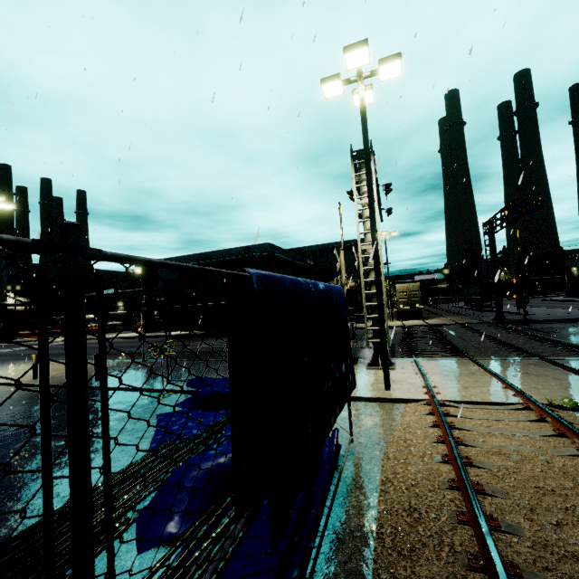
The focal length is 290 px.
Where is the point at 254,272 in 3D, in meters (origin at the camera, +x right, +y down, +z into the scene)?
(-0.26, -0.12, 2.14)

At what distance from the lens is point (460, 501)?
12.5 ft

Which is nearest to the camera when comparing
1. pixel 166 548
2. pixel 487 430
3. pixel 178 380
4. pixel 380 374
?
pixel 166 548

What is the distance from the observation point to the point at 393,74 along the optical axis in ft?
29.7

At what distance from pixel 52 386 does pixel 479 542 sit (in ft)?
51.9

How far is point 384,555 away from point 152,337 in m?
38.4

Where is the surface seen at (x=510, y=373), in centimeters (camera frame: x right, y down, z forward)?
(724, 274, 948)

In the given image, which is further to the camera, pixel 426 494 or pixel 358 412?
pixel 358 412

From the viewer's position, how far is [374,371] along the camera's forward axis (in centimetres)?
1098

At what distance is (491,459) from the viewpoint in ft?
15.8

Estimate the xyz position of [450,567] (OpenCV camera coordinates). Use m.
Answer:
(1.62, 2.80, 2.91)

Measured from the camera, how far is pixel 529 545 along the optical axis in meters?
3.11

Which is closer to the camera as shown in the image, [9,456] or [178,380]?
[9,456]

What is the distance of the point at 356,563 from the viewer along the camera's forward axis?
3219 mm

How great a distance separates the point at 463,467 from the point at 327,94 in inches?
423

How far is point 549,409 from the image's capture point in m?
6.07

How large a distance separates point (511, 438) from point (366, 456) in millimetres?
2784

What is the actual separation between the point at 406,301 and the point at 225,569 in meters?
33.2

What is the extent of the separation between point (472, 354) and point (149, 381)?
1449 cm

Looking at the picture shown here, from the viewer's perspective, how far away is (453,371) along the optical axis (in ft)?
33.4

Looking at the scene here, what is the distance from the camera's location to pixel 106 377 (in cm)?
103

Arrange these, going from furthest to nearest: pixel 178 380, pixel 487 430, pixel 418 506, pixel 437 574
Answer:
pixel 178 380
pixel 487 430
pixel 418 506
pixel 437 574

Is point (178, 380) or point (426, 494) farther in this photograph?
point (178, 380)
